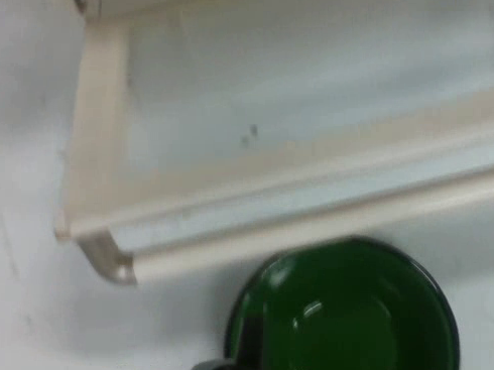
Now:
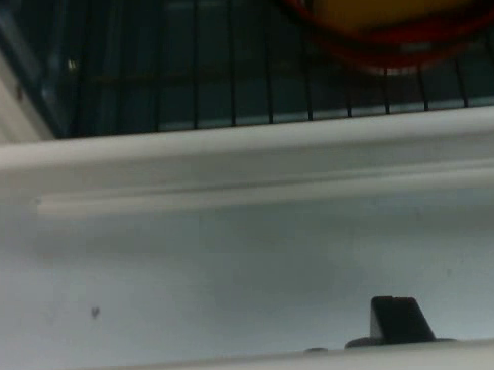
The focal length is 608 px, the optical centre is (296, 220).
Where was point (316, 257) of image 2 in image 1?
[269, 8]
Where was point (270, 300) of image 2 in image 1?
[242, 45]
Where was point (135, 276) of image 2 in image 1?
[144, 44]
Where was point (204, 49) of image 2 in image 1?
out of view
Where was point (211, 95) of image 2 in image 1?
out of view
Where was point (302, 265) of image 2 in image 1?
[261, 16]
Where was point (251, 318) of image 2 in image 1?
[231, 59]
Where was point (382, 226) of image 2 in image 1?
out of view
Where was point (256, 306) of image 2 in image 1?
[233, 51]
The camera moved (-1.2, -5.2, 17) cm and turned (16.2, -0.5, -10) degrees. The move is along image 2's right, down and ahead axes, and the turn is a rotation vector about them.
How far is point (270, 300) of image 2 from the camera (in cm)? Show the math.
Same point in image 1: (242, 45)
Lens distortion: small
With the camera's turn undone = (242, 45) rotated by (-16.2, 0.5, 10) degrees = (265, 215)
Shift in y = 215 − 300 = -85 px
Pixels from centre = 215 − 220 = -5 px
Depth = (focal length × move down − pixels from centre × move ahead) / shift = (608 × (-5.2) − (-5) × 17) / (-85) = (-3161.6 − (-85)) / (-85) = -3076.6 / (-85) = 36.2 cm
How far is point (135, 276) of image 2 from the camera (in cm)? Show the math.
Same point in image 1: (144, 44)
Lens distortion: small
With the camera's turn undone = (144, 44) rotated by (-16.2, 0.5, 10) degrees = (173, 198)
Shift in y = 198 − 276 = -78 px
Pixels from centre = 198 − 220 = -22 px
Depth = (focal length × move down − pixels from centre × move ahead) / shift = (608 × (-5.2) − (-22) × 17) / (-78) = (-3161.6 − (-374)) / (-78) = -2787.6 / (-78) = 35.7 cm
